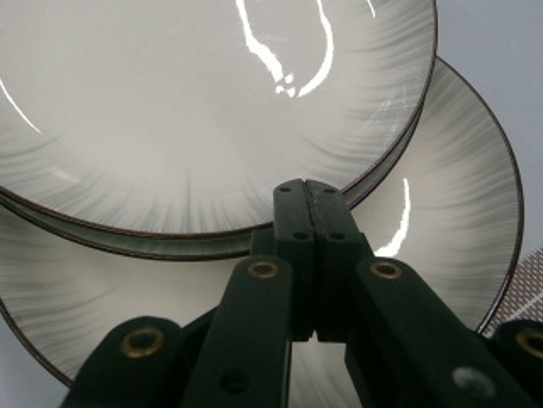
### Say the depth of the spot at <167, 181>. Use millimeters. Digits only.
141

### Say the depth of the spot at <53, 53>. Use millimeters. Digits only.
143

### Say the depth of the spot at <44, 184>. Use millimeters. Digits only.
122

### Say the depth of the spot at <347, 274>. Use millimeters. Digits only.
75

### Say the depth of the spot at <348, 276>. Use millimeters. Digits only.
75

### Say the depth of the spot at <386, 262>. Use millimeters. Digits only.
72

